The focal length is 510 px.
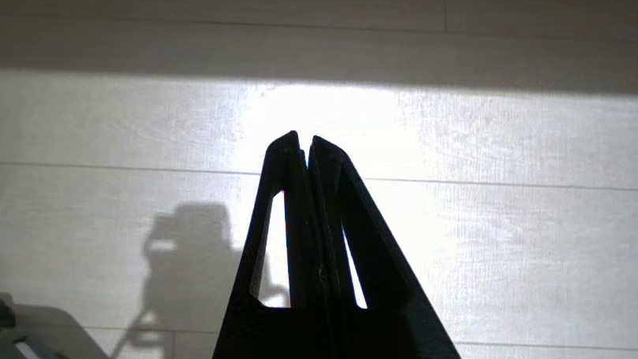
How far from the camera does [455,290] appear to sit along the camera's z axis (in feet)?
2.037

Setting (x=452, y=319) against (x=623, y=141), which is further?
(x=623, y=141)

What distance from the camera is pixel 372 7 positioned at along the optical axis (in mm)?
651

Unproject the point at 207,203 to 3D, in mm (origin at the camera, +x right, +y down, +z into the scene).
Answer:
(-138, 29, 604)

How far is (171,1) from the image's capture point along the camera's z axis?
624mm

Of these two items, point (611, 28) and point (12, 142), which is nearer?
point (12, 142)

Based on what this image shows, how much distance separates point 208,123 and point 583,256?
1.585ft

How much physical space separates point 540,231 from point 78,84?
0.597 metres

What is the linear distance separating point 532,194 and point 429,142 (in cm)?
14.0

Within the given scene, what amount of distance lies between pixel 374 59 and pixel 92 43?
1.170 ft

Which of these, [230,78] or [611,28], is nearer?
[230,78]

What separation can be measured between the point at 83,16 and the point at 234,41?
19.6cm

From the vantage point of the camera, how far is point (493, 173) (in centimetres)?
64.0

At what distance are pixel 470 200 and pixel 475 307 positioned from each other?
12.7 centimetres

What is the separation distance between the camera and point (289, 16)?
0.639 m

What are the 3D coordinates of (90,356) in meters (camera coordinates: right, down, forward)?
(-0.270, 0.208, 0.570)

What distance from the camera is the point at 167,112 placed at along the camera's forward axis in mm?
610

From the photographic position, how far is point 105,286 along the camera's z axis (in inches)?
22.85

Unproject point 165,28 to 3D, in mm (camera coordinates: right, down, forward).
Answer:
(-197, -192, 620)

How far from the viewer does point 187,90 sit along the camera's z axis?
615 mm

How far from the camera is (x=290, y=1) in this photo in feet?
2.102
